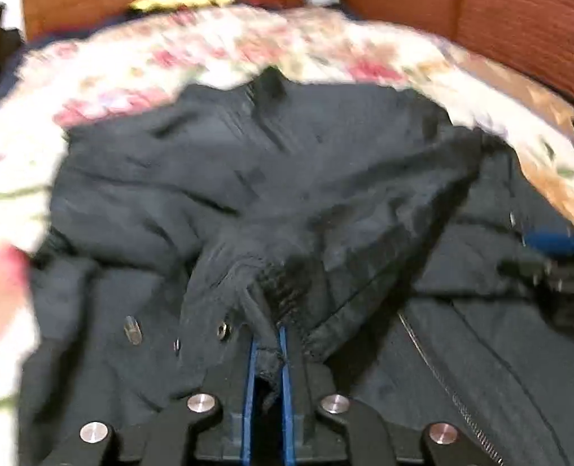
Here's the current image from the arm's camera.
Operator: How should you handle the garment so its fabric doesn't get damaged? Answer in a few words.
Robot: Grip gently, avoid snagging the zip
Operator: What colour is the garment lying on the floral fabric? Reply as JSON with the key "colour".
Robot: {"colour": "black"}
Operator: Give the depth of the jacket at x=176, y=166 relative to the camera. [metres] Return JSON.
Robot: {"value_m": 0.31}
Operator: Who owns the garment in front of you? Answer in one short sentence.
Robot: I can't tell who owns it from this photo.
